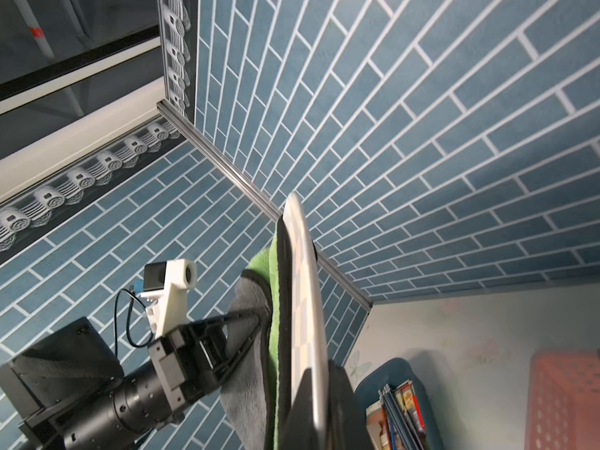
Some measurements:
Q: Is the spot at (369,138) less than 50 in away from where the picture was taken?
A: Yes
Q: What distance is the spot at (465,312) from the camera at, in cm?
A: 54.6 cm
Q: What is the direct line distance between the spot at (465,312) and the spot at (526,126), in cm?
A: 38.4 cm
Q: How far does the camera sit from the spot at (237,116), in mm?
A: 687 mm
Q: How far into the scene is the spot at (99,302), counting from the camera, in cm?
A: 63.2 cm
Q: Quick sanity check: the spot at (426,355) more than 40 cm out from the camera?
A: Yes
